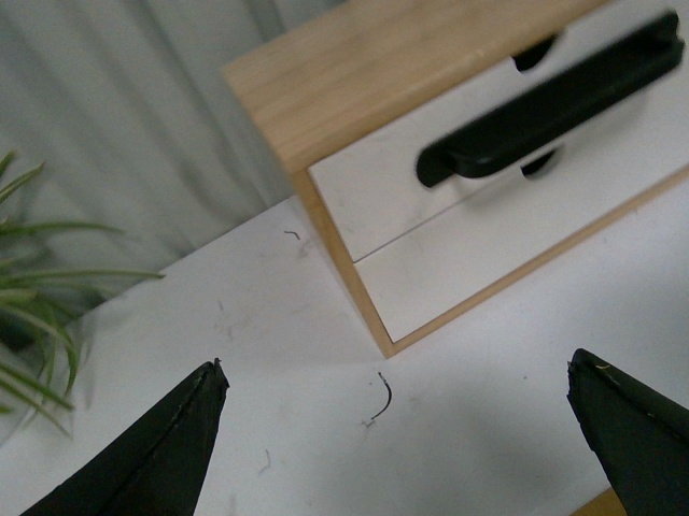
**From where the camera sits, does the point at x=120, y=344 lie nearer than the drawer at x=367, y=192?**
no

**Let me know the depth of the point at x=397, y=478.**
30.0 centimeters from the camera.

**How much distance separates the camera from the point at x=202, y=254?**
Roughly 59.9 centimeters from the viewpoint.

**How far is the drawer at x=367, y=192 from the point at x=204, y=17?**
About 32.7 centimeters apart.

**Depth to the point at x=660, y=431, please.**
Maybe 7.4 centimeters.

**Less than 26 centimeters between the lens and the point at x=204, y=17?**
no

